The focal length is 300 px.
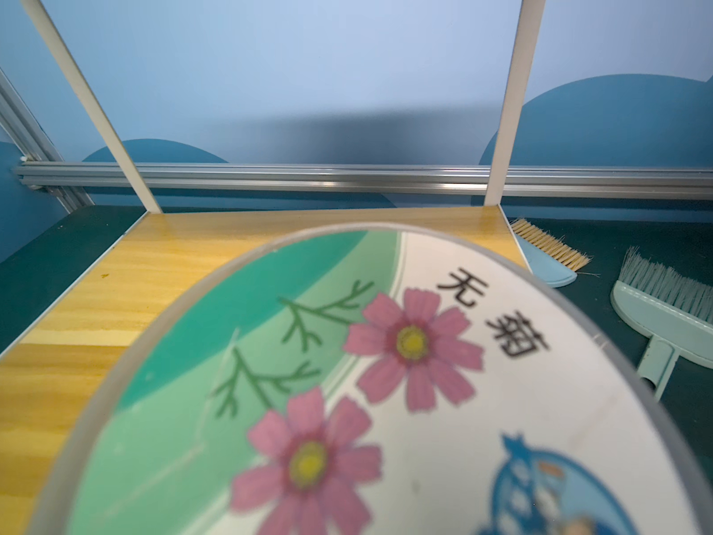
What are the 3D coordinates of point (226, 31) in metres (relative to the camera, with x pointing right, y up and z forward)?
(-0.172, 0.290, 0.385)

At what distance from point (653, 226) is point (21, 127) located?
1.03 m

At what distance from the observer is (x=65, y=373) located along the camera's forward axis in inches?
6.53

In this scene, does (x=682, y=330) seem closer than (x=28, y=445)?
No

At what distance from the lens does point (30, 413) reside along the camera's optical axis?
0.15 m

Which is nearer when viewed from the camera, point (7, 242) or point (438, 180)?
point (438, 180)

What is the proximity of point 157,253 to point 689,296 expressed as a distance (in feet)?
1.80

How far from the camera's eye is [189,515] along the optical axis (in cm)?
6.3

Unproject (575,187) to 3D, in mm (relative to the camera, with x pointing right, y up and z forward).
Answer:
(293, 100, 393)

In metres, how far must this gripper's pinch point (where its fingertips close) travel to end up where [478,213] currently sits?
0.18

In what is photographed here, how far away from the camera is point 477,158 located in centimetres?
42.0

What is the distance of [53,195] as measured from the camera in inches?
22.65

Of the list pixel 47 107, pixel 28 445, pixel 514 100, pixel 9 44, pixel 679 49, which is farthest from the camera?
pixel 47 107

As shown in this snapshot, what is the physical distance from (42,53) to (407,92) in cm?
56.1

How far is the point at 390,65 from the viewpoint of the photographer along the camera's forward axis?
375mm

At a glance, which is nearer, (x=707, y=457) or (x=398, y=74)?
(x=707, y=457)

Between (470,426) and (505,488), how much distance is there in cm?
1.2

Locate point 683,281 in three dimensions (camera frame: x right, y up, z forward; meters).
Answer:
(0.395, -0.016, 0.357)

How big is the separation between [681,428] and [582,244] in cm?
23.1

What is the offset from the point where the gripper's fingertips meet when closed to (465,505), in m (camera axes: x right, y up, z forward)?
(0.019, 0.004, -0.038)

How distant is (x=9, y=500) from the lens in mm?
125

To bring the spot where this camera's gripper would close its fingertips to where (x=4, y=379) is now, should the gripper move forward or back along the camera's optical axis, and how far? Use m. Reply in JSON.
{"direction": "forward", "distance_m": 0.068}

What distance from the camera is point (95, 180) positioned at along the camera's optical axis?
20.73 inches

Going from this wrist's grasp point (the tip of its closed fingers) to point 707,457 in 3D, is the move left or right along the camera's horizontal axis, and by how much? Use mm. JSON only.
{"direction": "right", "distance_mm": 288}

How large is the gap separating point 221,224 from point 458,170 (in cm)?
32.0

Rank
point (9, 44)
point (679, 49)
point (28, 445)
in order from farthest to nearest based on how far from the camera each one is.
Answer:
point (9, 44), point (679, 49), point (28, 445)

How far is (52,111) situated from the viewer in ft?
1.67
